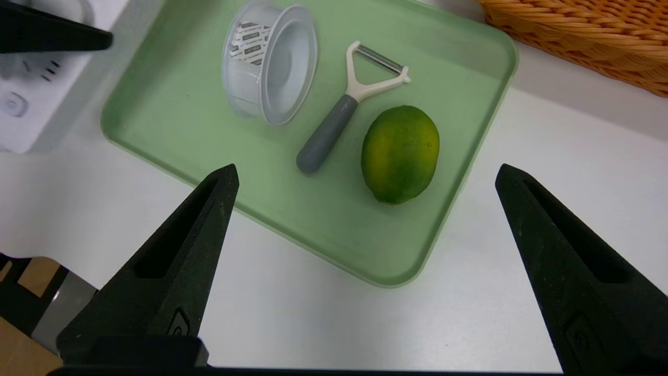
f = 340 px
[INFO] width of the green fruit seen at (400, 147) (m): 0.06
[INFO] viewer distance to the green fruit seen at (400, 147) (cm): 26
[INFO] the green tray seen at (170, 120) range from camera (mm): 371
